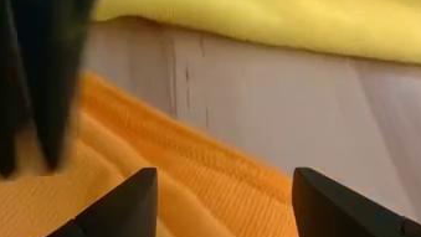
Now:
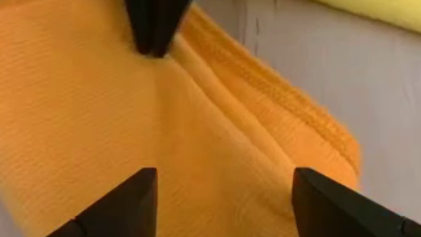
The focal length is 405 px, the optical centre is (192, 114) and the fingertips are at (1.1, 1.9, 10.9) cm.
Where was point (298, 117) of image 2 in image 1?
[231, 175]
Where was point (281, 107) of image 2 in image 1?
[212, 169]
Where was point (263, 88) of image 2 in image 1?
[192, 154]
